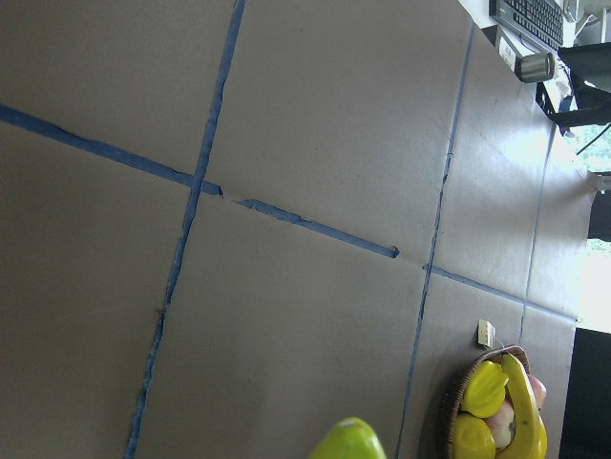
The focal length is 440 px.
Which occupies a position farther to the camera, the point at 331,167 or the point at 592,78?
the point at 592,78

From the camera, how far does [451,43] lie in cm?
65.3

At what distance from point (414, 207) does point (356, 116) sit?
0.17m

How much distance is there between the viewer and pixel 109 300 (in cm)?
32.8

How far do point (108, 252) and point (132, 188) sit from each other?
5.1 cm

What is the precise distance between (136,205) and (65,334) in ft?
0.34

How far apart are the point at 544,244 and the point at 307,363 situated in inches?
29.08

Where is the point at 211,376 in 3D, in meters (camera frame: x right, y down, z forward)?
(-0.084, 0.128, 0.393)

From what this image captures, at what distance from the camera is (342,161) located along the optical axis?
50.0 cm

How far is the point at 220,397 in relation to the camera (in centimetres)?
40.1

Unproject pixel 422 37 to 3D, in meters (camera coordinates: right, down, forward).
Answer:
(0.157, -0.262, 0.600)

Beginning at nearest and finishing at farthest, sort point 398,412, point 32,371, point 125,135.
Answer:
point 32,371 < point 125,135 < point 398,412

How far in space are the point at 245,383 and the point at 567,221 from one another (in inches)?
38.72

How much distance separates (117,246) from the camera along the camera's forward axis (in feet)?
1.08

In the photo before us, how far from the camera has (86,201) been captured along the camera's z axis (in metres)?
0.31

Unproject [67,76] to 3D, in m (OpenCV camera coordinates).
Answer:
(-0.162, -0.105, 0.300)

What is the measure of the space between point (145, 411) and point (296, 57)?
0.35 metres

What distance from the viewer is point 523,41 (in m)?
1.08

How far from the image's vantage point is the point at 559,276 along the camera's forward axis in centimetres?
107.0

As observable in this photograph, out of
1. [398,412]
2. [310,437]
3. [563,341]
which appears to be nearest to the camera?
[310,437]

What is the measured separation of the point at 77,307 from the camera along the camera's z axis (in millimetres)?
313

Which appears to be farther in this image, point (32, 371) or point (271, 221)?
point (271, 221)

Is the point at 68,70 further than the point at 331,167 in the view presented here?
No
